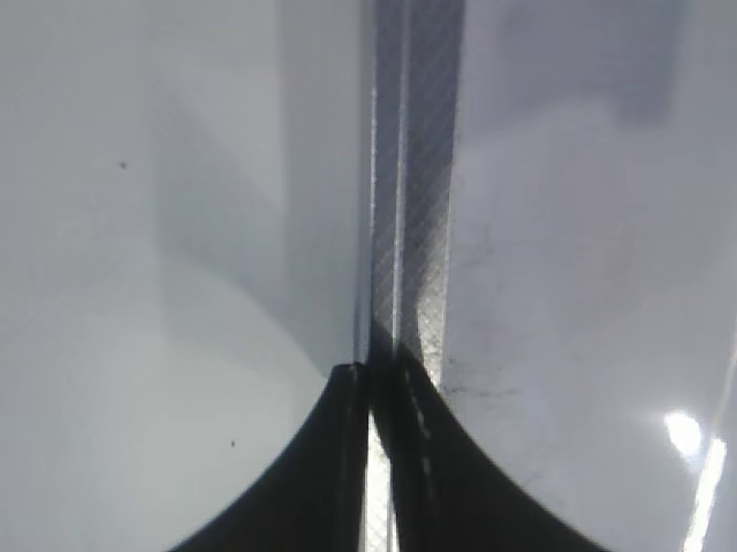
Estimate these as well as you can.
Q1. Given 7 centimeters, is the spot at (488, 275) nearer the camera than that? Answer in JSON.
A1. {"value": false}

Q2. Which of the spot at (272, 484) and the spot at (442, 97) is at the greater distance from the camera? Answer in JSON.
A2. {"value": "spot at (442, 97)"}

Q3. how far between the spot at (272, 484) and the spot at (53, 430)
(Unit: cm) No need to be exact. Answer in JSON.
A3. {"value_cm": 7}

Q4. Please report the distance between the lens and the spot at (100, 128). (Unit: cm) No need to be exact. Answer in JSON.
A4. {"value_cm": 10}

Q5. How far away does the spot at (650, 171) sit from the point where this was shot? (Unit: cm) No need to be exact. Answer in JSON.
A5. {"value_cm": 11}

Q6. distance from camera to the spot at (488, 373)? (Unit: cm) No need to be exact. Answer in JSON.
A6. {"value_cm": 12}

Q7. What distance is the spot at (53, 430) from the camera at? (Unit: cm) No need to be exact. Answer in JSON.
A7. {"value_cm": 12}

